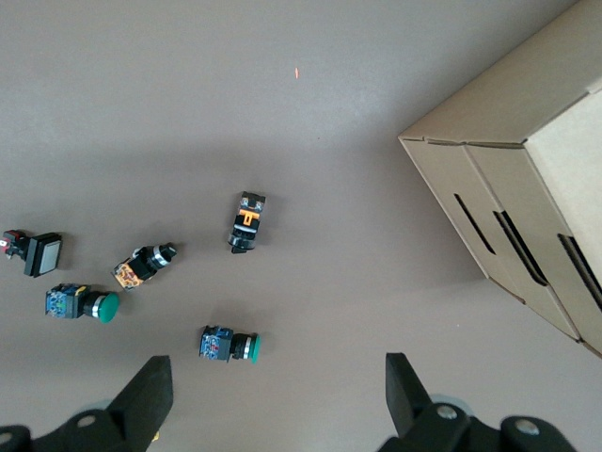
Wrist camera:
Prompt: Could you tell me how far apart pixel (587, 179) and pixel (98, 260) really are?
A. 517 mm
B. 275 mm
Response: A

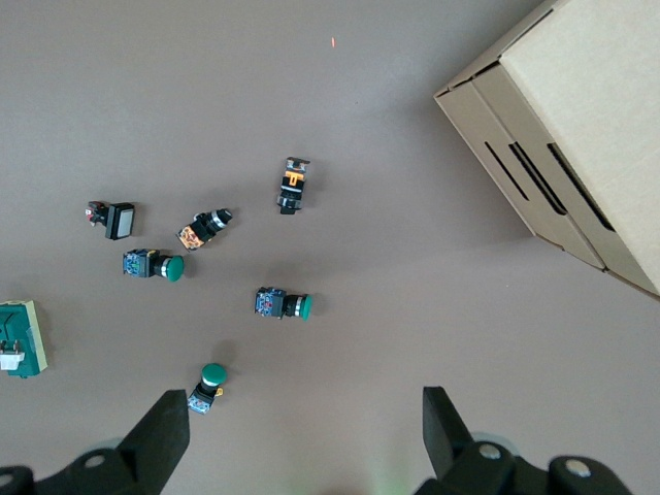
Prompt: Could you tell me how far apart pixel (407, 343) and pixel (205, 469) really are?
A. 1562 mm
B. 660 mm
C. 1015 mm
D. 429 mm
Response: D

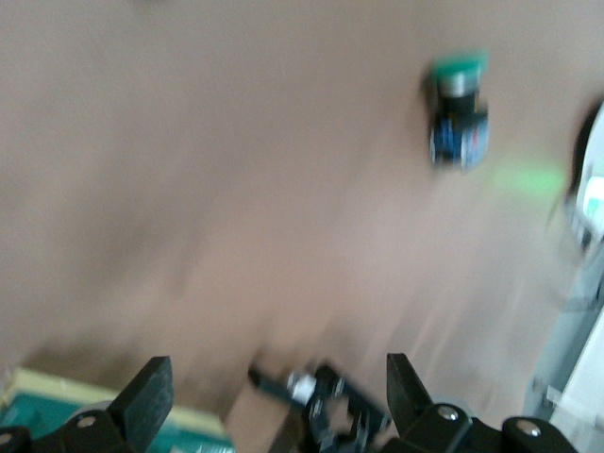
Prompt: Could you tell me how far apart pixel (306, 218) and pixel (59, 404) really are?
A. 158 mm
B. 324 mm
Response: A

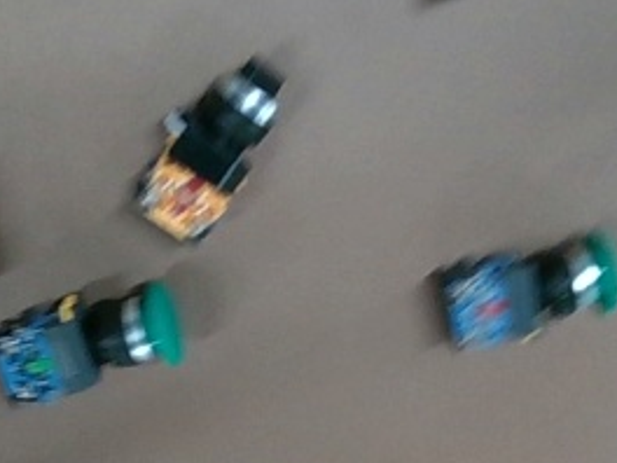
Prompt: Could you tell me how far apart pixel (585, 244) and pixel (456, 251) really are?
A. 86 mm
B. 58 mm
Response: B

